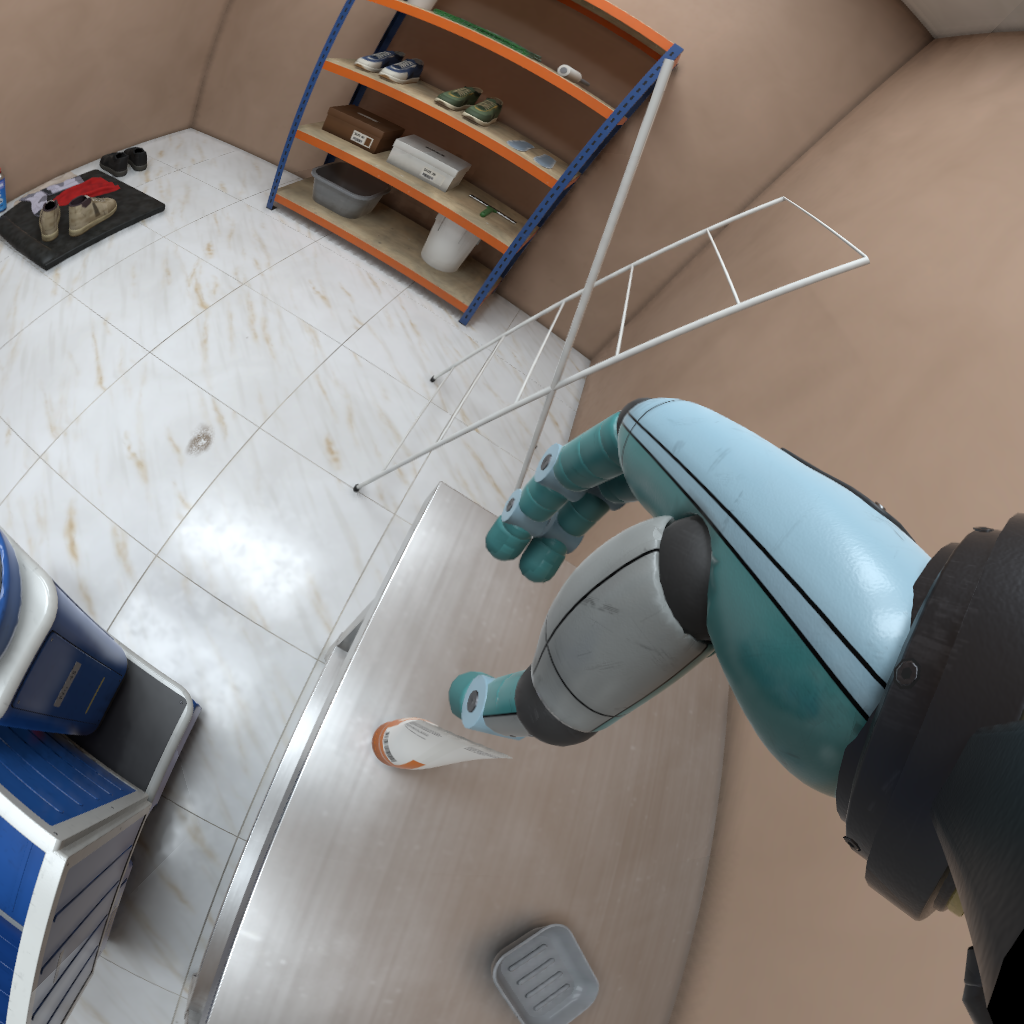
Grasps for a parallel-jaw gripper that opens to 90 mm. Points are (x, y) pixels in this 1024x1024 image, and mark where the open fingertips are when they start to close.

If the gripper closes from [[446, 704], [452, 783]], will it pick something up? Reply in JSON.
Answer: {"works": true}

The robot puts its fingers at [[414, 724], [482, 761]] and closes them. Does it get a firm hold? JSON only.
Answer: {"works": false, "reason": "finger_hits_object"}

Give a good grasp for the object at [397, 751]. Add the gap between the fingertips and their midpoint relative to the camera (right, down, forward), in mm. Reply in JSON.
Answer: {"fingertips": [[434, 714], [464, 775]], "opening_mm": 44, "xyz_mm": [-39, 145, 261]}

